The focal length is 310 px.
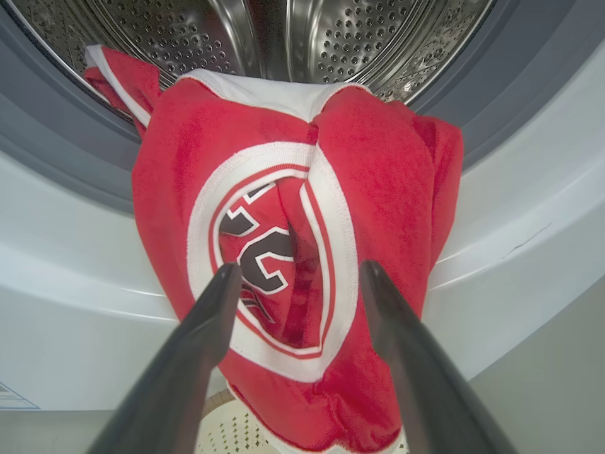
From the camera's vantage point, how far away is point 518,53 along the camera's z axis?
142 mm

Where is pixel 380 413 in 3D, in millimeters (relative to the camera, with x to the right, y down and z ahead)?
(40, 95, 158)

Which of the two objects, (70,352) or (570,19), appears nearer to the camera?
(570,19)

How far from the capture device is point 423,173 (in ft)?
0.483

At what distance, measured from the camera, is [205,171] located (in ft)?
0.503

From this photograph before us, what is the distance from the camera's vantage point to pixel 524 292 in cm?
24.4

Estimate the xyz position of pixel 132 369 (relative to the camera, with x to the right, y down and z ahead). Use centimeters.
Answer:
(-16.4, 13.8, 29.4)

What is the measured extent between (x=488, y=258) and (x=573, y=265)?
6.9 centimetres

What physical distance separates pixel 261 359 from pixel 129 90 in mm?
180

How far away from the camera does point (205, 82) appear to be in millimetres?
168

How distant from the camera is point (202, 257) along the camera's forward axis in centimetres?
15.7

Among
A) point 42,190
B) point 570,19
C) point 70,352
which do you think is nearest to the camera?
point 570,19

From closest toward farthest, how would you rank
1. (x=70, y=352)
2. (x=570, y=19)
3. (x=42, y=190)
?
1. (x=570, y=19)
2. (x=42, y=190)
3. (x=70, y=352)

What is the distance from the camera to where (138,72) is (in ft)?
0.629

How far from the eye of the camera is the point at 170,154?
152 mm

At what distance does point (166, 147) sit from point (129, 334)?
17.1cm

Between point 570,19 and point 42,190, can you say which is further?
point 42,190

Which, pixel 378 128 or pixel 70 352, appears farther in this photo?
pixel 70 352

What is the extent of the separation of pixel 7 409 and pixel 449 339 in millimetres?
526

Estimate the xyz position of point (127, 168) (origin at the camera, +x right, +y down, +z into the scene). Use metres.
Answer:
(-0.114, -0.038, 0.198)

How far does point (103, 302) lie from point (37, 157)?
0.113 metres

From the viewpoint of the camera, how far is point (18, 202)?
0.168 meters

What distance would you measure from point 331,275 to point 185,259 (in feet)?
0.248
